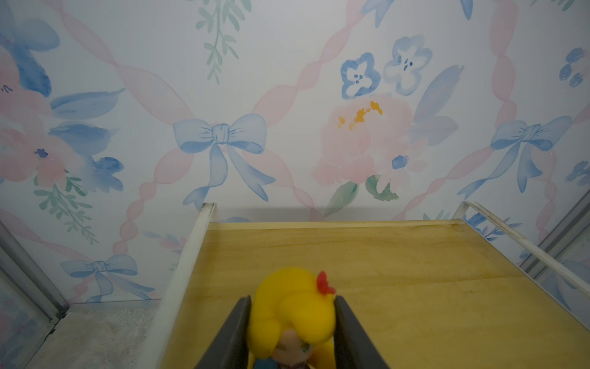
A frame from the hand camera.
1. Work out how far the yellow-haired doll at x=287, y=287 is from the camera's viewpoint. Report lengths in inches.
3.2 in
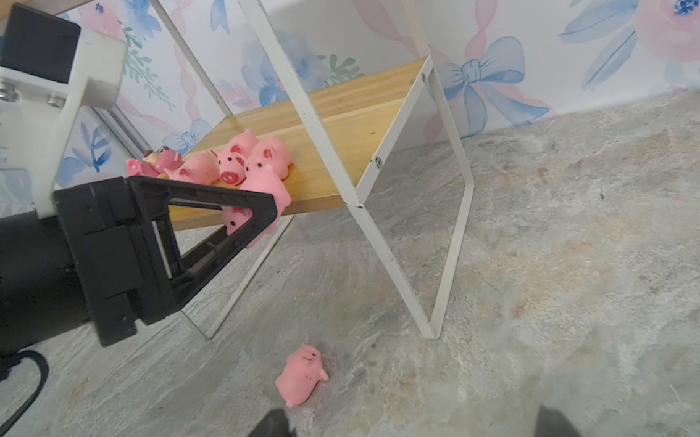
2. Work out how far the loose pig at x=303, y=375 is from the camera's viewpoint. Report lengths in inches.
14.8 in
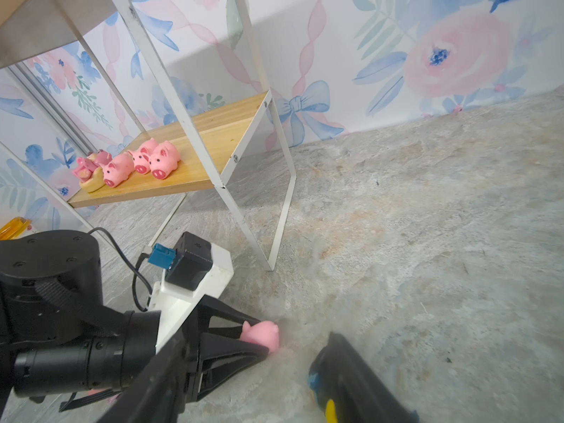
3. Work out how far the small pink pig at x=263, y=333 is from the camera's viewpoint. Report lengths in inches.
9.7 in
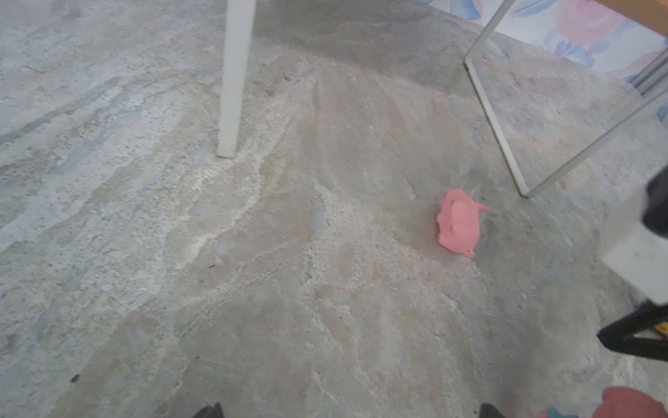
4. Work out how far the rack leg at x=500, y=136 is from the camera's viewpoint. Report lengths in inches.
14.2 in
